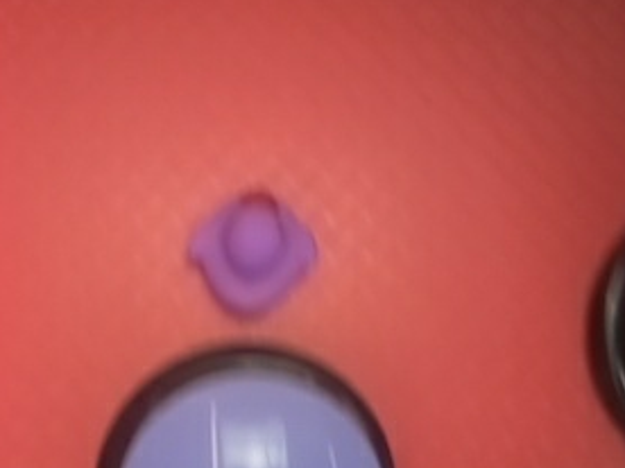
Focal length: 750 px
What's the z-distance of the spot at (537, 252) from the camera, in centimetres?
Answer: 24.4 centimetres
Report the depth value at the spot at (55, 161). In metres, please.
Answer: 0.227 metres
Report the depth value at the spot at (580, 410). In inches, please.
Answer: 9.3 inches
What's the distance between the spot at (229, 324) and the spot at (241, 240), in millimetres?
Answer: 33 millimetres
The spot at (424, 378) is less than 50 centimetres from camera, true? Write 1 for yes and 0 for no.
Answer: 1
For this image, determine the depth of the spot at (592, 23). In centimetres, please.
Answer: 26.3 centimetres
